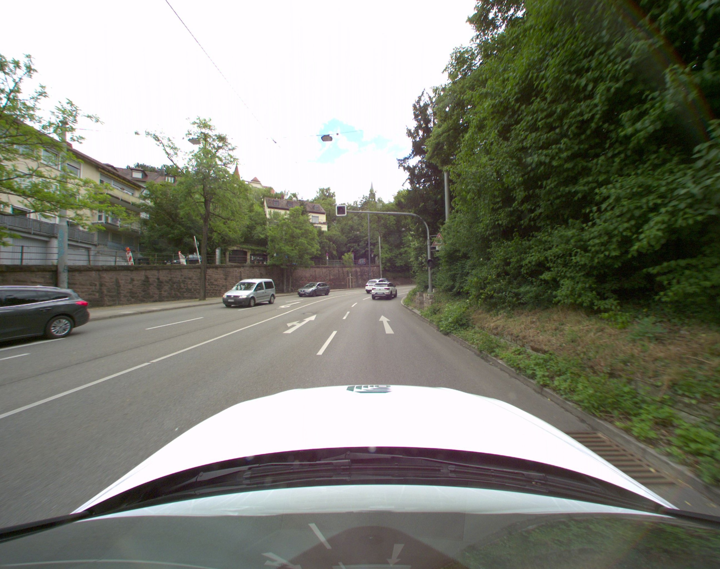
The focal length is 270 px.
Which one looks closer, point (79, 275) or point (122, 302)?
point (79, 275)

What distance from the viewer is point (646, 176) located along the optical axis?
3.60m

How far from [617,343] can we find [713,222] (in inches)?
66.6

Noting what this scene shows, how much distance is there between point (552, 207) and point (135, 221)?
35474 millimetres

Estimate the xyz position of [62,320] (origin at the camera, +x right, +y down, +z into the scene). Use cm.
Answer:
(-863, 105, 768)

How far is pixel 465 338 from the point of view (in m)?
6.75

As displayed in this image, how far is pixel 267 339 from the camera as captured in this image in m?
7.59

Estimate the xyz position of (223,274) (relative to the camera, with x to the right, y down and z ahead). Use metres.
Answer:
(-13.81, -0.82, 26.28)

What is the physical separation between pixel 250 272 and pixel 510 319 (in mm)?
28764

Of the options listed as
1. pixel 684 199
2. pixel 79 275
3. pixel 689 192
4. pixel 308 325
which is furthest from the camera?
pixel 79 275

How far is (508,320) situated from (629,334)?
2538mm

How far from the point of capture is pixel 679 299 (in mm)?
3530

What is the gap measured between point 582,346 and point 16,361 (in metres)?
10.3

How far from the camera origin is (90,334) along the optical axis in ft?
27.0

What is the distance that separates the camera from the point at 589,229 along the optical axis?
4.18 m

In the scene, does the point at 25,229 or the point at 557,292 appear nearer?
the point at 557,292

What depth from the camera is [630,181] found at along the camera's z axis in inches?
138

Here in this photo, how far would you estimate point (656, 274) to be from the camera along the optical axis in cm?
369

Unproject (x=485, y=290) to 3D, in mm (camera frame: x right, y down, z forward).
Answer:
(3249, 191, 7247)

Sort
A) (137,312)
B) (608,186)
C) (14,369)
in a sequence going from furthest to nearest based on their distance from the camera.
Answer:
(137,312) → (14,369) → (608,186)

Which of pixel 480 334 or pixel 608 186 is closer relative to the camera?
pixel 608 186

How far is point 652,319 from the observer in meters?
3.91

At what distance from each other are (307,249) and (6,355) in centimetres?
2743
